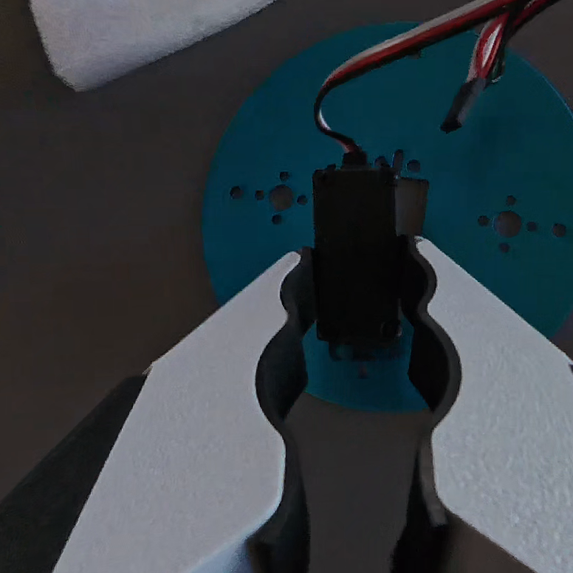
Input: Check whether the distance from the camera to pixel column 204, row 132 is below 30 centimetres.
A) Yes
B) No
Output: A
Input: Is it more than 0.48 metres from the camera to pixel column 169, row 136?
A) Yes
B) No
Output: B
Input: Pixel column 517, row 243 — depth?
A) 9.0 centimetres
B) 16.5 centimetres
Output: B
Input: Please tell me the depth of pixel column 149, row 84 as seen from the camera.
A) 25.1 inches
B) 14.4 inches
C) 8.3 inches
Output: C
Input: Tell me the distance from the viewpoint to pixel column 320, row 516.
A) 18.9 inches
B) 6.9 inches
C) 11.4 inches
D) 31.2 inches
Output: B
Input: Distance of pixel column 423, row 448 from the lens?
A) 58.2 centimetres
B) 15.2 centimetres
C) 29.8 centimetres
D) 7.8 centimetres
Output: D
